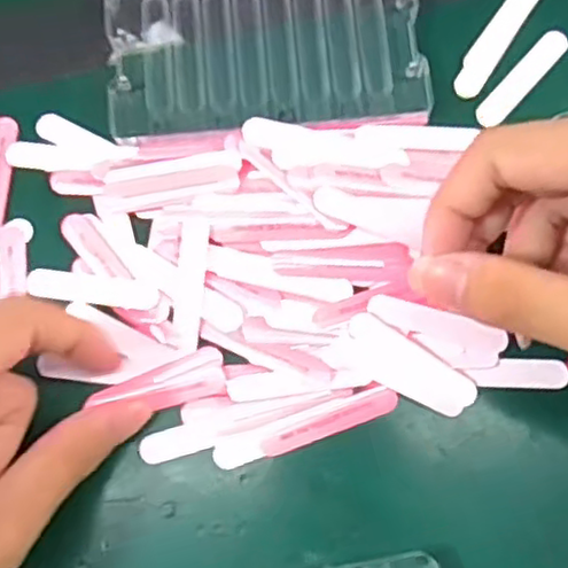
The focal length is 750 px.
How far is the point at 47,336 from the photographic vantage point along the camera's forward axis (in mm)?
240

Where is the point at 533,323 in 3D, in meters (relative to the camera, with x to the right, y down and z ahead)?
(0.071, 0.011, 0.214)

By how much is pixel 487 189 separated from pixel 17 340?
14.8 cm

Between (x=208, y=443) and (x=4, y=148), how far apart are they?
0.14 meters

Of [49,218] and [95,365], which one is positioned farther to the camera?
[49,218]

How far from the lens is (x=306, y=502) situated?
0.26 m

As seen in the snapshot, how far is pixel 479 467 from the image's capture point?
0.26 metres

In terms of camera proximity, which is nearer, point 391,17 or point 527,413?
point 527,413

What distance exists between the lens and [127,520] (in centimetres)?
25.8

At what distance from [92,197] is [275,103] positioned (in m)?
0.08

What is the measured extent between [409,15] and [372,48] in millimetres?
24

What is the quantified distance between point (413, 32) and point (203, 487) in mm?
192

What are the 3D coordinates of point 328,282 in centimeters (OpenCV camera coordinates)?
(1.6, 0.0, 27.4)

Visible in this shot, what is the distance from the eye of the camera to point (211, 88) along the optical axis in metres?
0.29

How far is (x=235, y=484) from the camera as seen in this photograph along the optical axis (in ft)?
0.86

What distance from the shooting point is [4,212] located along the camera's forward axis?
0.29 meters

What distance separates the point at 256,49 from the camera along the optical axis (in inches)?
11.57

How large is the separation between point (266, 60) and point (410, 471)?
16.3 centimetres

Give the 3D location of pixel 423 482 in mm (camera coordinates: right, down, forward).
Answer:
(48, 68, 258)

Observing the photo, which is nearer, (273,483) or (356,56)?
(273,483)

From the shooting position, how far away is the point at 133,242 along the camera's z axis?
0.926 feet
